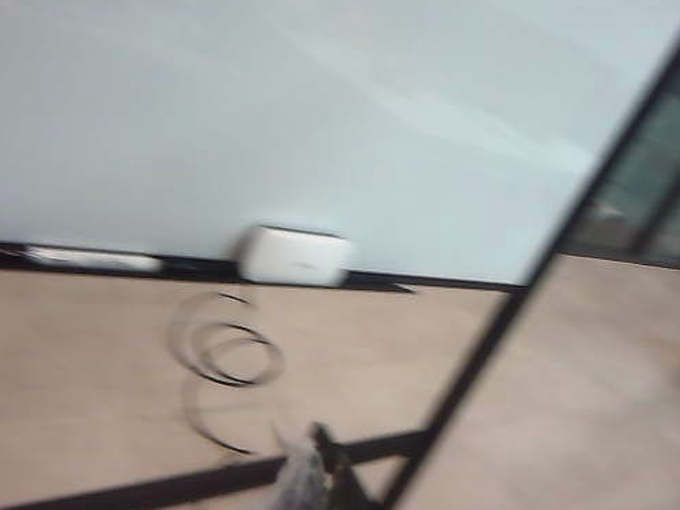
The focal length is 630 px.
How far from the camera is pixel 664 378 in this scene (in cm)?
288.1

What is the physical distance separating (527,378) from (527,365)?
0.305 feet

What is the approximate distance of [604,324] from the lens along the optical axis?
10.519 ft

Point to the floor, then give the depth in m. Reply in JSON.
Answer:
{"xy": [55, 379], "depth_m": 1.416}

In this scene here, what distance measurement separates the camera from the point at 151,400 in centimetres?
146.9

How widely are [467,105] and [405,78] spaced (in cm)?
10.9

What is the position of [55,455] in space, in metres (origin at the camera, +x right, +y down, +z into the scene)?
(-0.533, 0.377, 1.249)

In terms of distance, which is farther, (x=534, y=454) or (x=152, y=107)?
(x=534, y=454)

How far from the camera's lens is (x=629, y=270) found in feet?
14.576

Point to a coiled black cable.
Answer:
(223, 353)

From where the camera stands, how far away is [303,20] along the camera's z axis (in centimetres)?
57.3

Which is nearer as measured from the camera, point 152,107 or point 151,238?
point 152,107

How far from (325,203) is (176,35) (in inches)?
9.95

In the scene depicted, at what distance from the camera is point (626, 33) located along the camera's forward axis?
0.810 m

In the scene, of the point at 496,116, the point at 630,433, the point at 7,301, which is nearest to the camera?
the point at 496,116

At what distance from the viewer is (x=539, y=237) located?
98.4 cm

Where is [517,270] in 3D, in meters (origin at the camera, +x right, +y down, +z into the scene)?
(0.290, 0.025, 1.009)

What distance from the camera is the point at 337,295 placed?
2280mm

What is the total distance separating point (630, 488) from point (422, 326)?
854 mm
